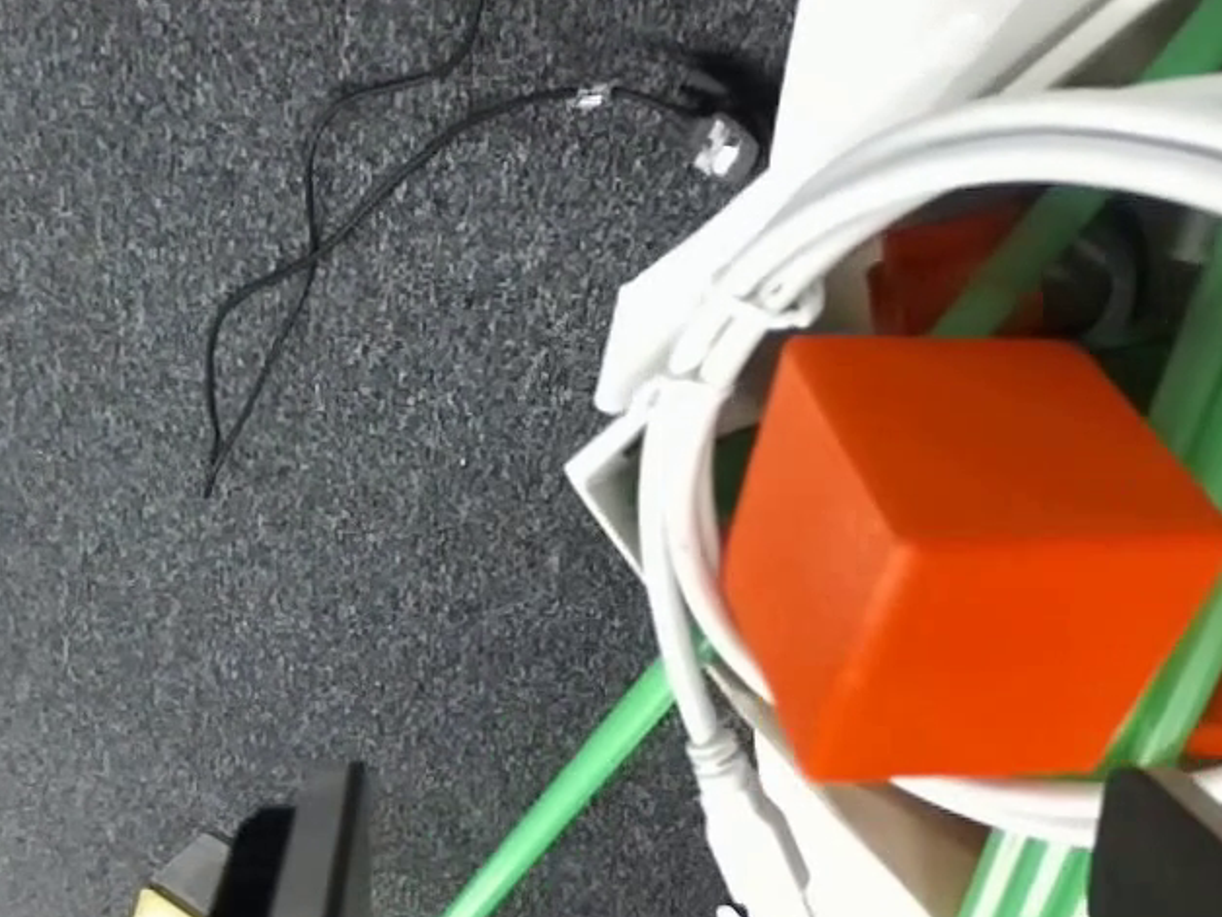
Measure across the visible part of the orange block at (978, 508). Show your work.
Real span ~ 6.6 cm
Edge pixels: (973, 772), (982, 338)
Apparent span = sqrt((982 - 973)**2 + (772 - 338)**2) = 434 px
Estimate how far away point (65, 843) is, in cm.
229.2
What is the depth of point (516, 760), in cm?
155.7
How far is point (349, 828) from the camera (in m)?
0.140
